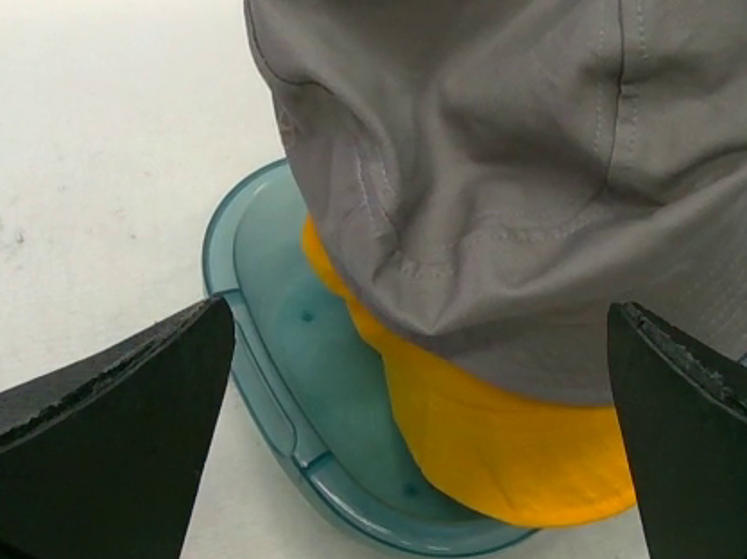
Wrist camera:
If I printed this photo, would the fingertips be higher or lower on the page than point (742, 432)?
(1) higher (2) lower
(1) higher
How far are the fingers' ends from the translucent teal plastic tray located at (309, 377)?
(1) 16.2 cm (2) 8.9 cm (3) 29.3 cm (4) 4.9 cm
(3) 29.3 cm
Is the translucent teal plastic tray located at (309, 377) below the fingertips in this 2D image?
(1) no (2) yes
(2) yes
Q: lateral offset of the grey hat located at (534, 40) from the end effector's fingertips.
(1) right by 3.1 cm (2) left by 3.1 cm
(1) right by 3.1 cm
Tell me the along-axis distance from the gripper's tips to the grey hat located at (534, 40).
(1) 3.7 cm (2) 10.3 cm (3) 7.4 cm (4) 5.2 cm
(2) 10.3 cm
